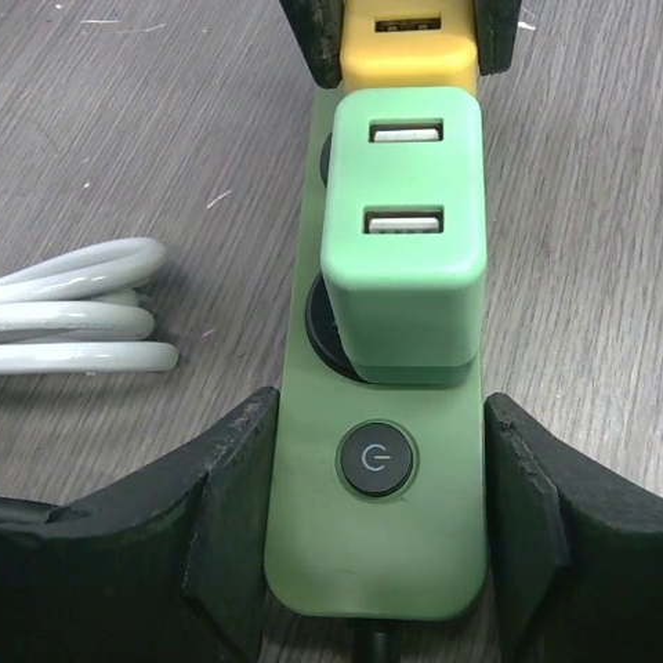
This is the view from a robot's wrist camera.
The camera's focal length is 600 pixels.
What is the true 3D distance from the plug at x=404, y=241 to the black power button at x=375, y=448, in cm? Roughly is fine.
5 cm
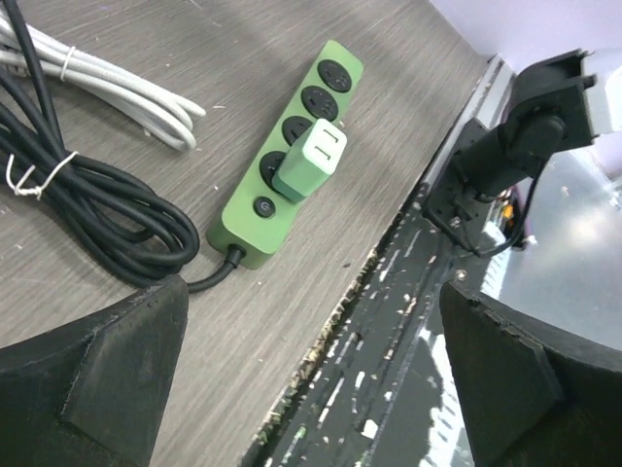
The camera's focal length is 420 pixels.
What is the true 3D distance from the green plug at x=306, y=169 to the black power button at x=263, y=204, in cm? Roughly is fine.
4 cm
